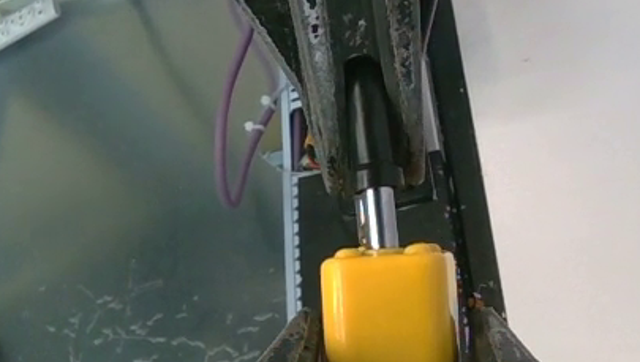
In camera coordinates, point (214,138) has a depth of 60.9 centimetres.
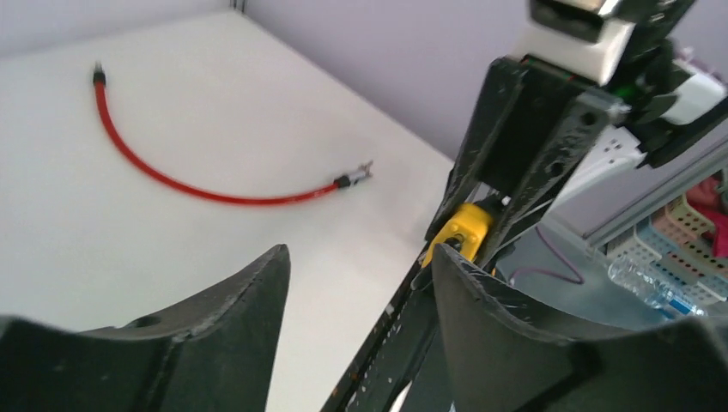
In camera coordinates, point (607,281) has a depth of 76.7 centimetres.
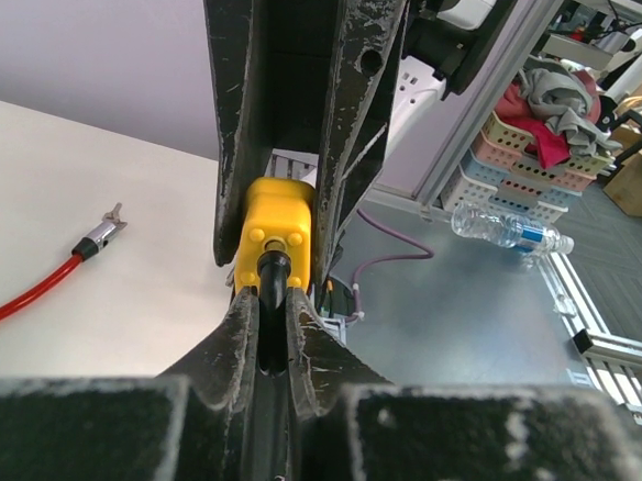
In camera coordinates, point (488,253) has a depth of 84.2 centimetres.
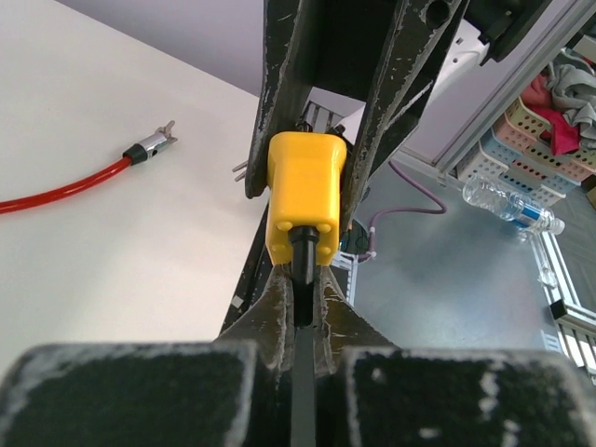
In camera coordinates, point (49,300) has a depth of 38.5 centimetres.
